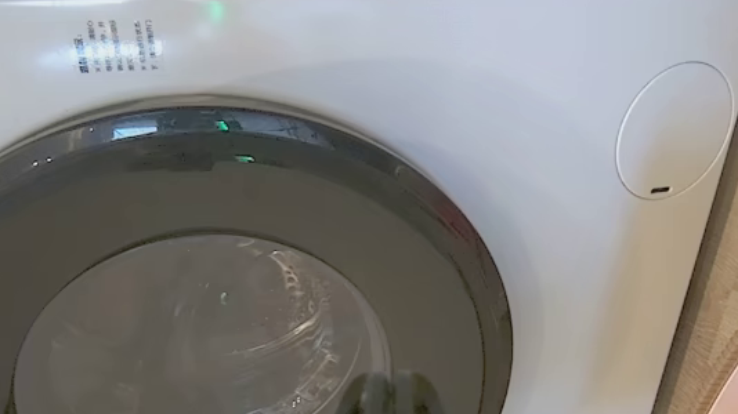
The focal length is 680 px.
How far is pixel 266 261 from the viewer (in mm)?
524

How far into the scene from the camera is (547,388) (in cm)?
63.9

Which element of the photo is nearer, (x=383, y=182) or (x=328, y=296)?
(x=383, y=182)

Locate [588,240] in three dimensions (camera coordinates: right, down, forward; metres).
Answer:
(0.185, 0.029, 0.577)

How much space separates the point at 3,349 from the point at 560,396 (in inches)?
19.03

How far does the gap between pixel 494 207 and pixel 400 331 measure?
12.4 cm

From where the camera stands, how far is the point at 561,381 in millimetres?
640

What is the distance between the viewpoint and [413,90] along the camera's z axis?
486mm

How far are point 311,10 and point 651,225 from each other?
0.345 m

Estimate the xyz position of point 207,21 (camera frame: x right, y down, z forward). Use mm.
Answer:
(-100, -114, 436)

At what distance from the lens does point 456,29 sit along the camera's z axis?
0.479 metres

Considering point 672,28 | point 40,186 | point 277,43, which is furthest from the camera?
point 672,28

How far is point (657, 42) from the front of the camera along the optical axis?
1.722 feet

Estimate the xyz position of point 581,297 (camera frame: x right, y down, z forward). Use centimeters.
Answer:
(18.8, 8.1, 60.2)

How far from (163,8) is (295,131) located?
10.6 cm

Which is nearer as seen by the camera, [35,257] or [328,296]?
[35,257]

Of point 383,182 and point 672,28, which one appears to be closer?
point 383,182

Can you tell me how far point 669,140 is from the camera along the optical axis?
560mm

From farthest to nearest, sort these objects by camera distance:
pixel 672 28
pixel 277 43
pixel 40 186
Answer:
pixel 672 28, pixel 277 43, pixel 40 186

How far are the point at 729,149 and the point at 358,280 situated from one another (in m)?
0.368

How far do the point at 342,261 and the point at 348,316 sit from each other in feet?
0.244

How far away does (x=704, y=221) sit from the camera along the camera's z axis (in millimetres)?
610

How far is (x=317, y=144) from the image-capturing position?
0.441m
